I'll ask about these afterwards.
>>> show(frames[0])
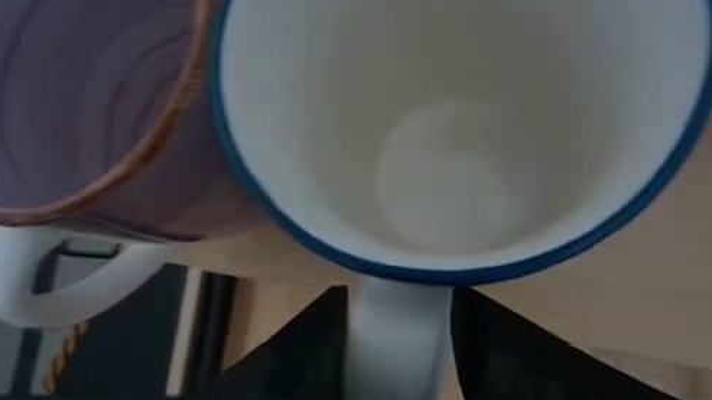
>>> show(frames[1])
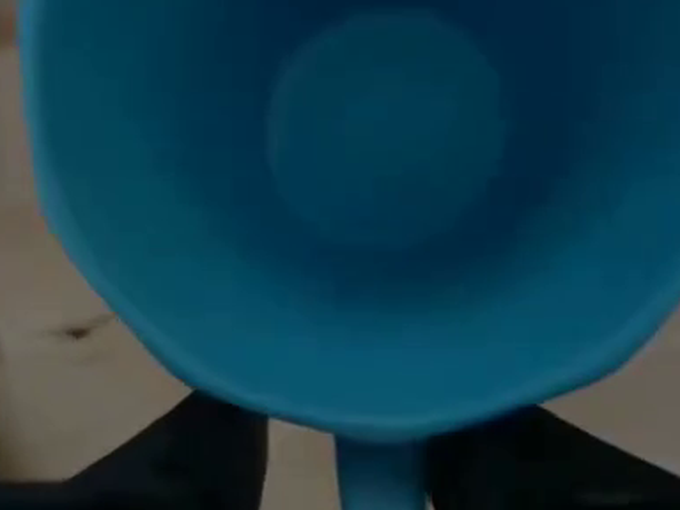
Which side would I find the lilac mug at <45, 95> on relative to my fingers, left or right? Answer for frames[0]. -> I'd say left.
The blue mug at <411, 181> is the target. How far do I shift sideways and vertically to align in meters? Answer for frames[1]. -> I'd say 0.016 meters to the right and 0.031 meters up.
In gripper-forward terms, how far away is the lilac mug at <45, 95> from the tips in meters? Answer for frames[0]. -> 0.047 meters in the pointing direction.
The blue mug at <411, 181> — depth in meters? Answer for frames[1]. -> Looks like 0.127 meters.
